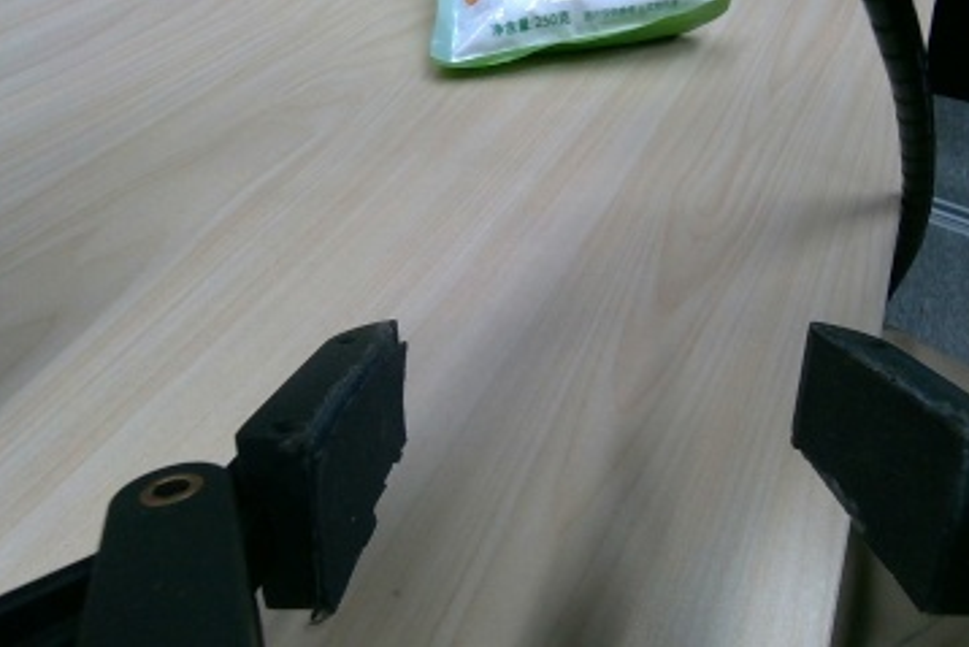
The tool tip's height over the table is 5.7cm.
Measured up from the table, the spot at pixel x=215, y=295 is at 0.0cm.
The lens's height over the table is 14.9cm.
